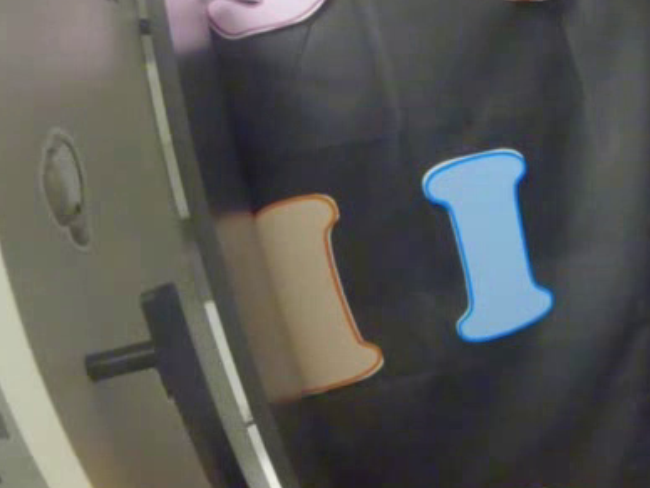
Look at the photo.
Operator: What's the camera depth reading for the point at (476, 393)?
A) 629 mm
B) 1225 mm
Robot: A
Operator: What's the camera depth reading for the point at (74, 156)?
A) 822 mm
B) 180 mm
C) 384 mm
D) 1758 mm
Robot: B
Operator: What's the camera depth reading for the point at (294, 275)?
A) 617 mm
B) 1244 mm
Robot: A
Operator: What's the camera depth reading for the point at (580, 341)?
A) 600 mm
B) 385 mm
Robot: A
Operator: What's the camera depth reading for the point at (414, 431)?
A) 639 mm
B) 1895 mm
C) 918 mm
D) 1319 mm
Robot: A
